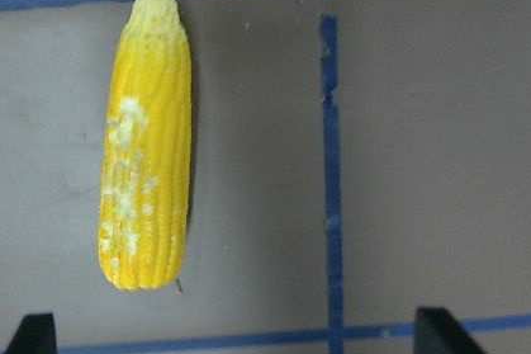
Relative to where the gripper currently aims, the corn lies 0.03 m to the left and 0.01 m up.
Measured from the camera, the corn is 0.32 m away.
